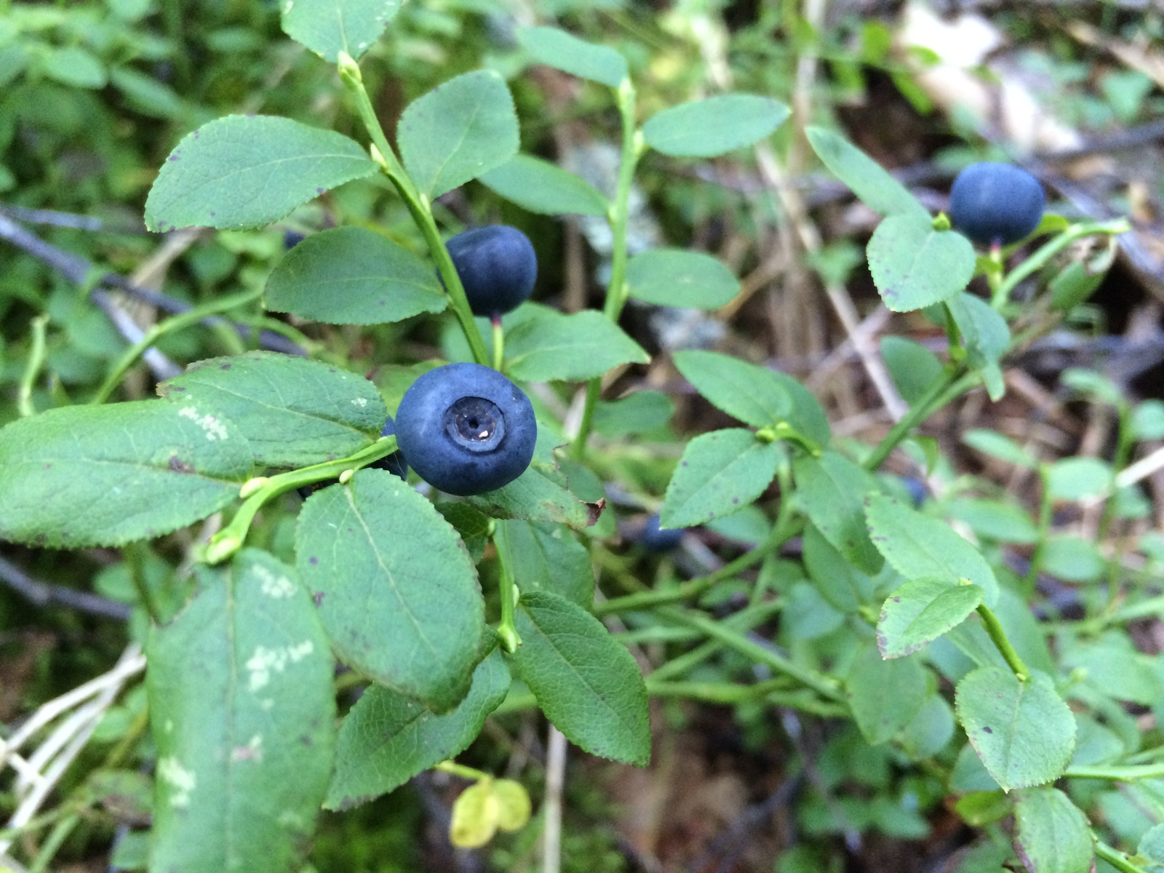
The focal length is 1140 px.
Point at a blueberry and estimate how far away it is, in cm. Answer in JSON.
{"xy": [465, 428], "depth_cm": 7.5}
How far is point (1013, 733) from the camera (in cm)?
8.2
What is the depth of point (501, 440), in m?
0.07
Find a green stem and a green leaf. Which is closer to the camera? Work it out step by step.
Green stem: pixel (620, 244), depth ≈ 11.0 cm
Green leaf: pixel (391, 586), depth ≈ 6.8 cm
Compare the depths: 6.8 < 11.0
Closer: green leaf
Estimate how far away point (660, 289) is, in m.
0.11
